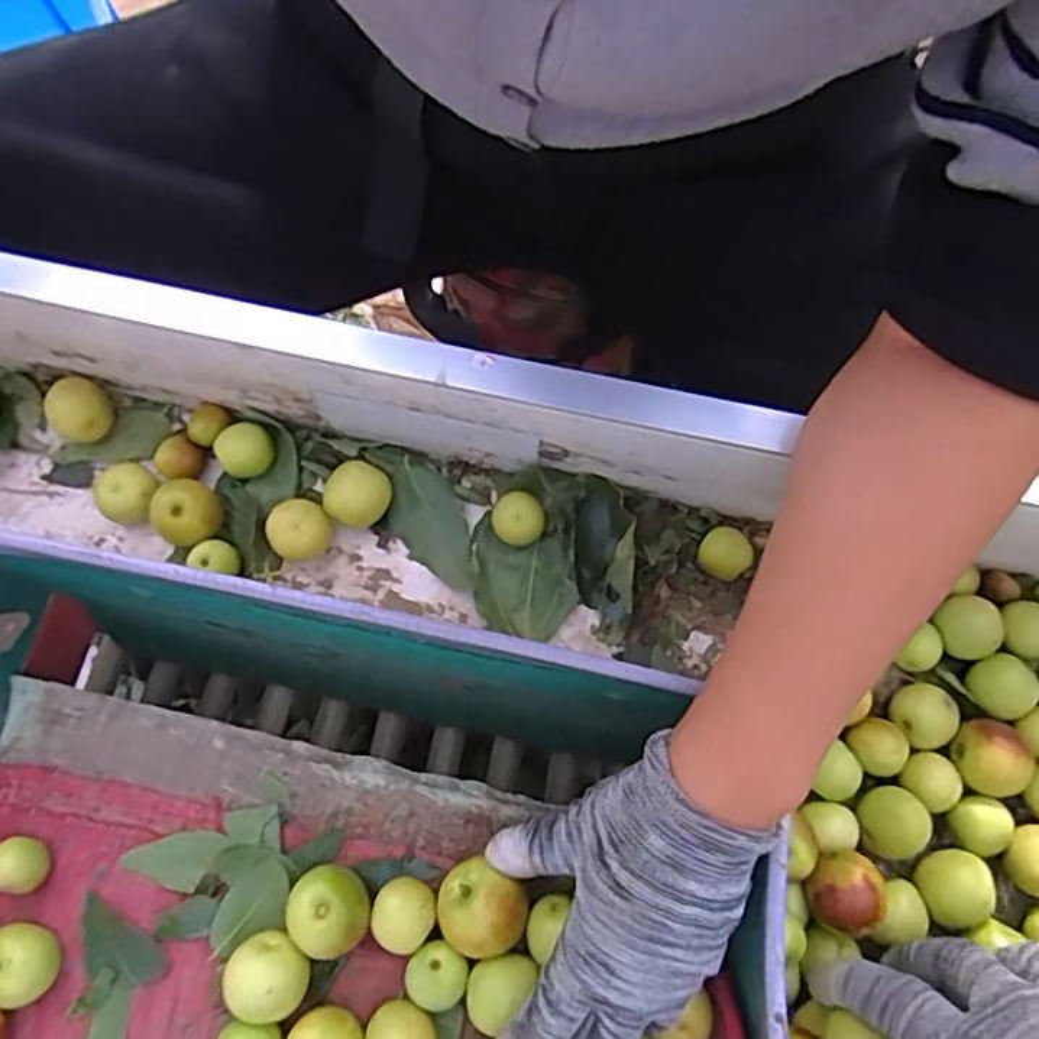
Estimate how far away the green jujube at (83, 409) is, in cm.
46.1
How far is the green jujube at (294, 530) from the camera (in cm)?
44.5
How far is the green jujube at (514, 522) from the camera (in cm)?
45.0
